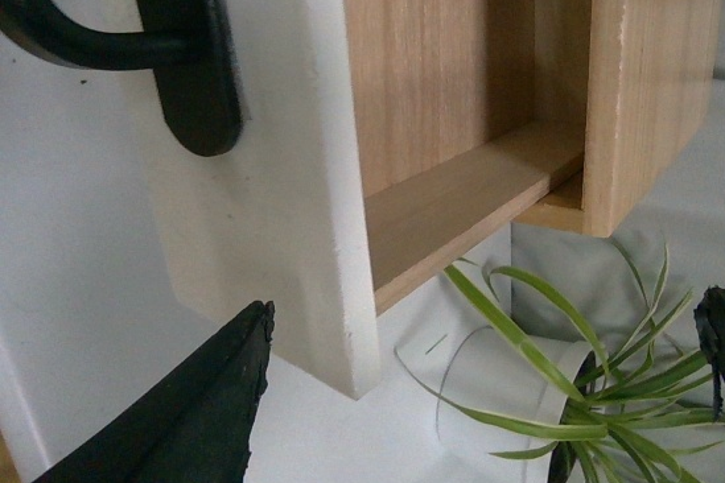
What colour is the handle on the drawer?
Black
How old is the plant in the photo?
The photo can't tell.
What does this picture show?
A tilted close-up shows an open wooden drawer with a pale front and a handle, near a leafy plant in a white pot, with dark gripper fingers at the edges.
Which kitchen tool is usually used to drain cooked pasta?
A colander
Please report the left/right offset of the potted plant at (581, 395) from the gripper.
right 13.4 centimeters
